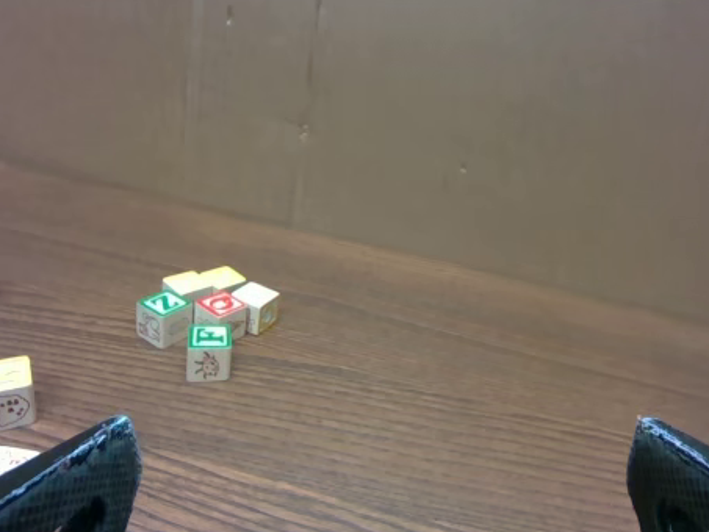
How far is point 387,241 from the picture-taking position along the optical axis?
2.088 feet

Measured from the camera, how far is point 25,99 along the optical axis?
0.661m

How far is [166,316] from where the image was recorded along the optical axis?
392 millimetres

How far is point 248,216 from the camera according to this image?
66.0 cm

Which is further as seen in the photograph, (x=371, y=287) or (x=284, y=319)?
(x=371, y=287)

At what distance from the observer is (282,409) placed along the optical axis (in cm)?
36.6

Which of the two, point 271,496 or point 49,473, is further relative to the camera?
point 271,496

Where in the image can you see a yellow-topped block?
[2, 390]

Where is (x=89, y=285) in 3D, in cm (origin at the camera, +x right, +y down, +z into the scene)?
(-23.6, 1.7, 46.6)

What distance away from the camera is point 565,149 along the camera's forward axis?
55.2cm

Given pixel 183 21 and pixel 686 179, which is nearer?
pixel 686 179

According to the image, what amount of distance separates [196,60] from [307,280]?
294 millimetres

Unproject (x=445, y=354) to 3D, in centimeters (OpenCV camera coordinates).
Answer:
(8.3, 8.0, 45.7)

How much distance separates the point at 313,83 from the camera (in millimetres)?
579

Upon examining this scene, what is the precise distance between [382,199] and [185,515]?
1.372 feet

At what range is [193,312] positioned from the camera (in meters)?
0.414

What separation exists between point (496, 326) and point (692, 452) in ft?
1.492

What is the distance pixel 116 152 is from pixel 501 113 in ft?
1.577
